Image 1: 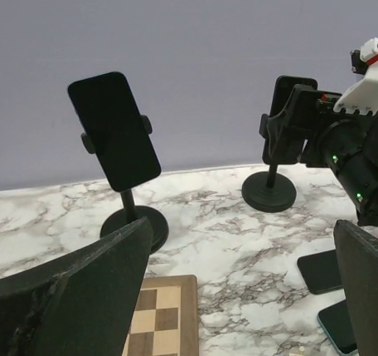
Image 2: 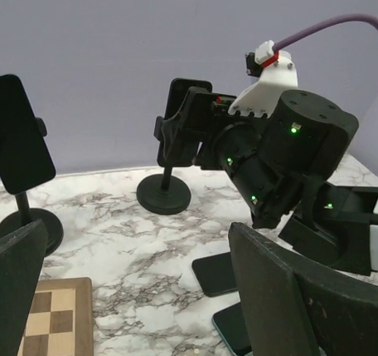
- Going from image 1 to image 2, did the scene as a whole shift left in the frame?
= yes
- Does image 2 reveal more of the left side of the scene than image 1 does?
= no
